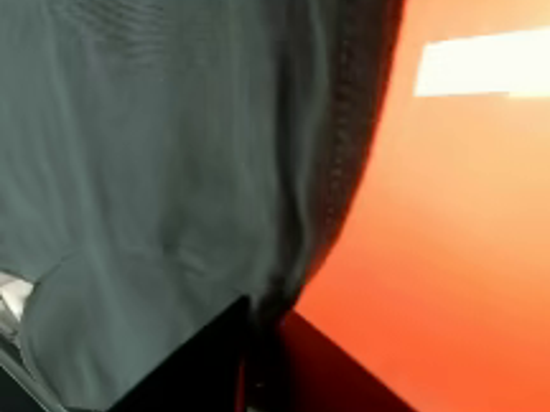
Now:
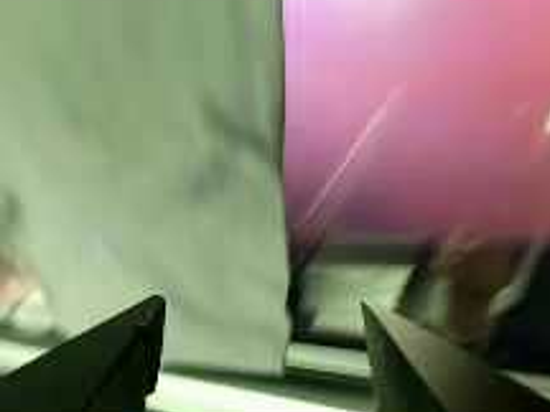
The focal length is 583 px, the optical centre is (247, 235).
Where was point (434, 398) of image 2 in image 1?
on the gripper
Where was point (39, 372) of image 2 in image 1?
on the gripper
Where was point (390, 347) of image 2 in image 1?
on the gripper
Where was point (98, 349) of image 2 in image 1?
on the gripper
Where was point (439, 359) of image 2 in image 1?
on the gripper
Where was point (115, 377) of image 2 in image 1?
on the gripper
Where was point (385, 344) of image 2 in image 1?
on the gripper
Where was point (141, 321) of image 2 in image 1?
on the gripper
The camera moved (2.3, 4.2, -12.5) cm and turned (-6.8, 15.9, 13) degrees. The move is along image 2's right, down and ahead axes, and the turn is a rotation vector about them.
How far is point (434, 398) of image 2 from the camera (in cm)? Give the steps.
Same point in image 1: it moves with the camera, so can't triangulate
Depth by eye ≈ 11.5 cm
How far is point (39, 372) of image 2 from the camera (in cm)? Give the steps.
Same point in image 1: it moves with the camera, so can't triangulate
Depth by eye ≈ 11.3 cm
